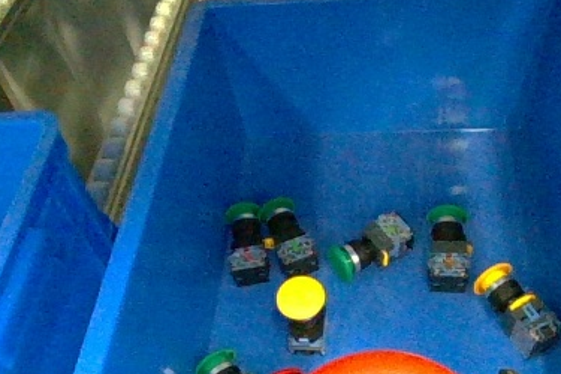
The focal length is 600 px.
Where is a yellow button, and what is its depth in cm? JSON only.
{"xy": [302, 296], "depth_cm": 47.5}
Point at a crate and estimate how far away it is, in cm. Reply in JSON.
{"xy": [252, 130], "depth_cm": 67.7}
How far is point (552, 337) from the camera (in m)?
0.482
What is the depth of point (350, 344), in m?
0.528
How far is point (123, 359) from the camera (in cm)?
38.0
